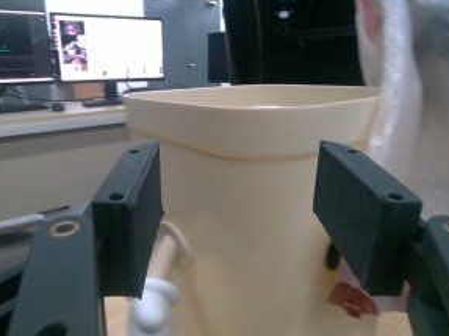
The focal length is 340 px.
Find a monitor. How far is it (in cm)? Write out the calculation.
Pixel: (107, 46)
Edges: (55, 55), (161, 55)
Size in pixels = 161 - 55 = 106 px
Actual size ≈ 57.7 cm
Depth = focal length · actual size / size in pixels = 340 · 57.7 / 106 = 185.1 cm
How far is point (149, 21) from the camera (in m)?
1.914
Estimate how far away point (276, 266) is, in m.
0.174
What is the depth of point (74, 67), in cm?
176.5
